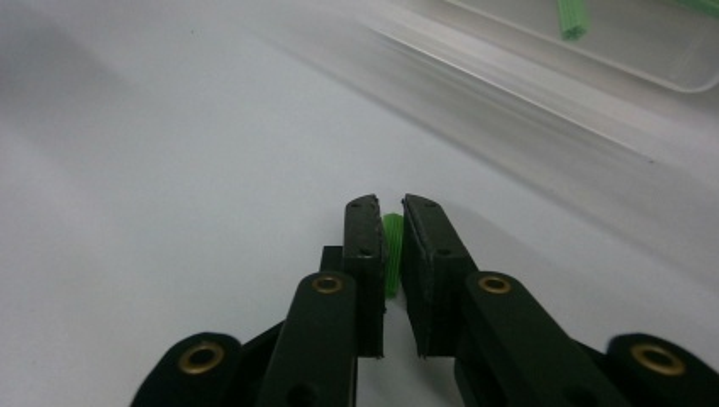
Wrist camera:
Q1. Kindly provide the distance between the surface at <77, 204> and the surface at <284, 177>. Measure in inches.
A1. Around 3.1 in.

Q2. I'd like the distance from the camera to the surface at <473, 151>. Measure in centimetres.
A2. 12.6 cm from the camera.

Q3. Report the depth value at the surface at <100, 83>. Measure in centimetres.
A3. Roughly 16.5 cm.

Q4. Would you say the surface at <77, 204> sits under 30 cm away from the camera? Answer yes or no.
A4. yes

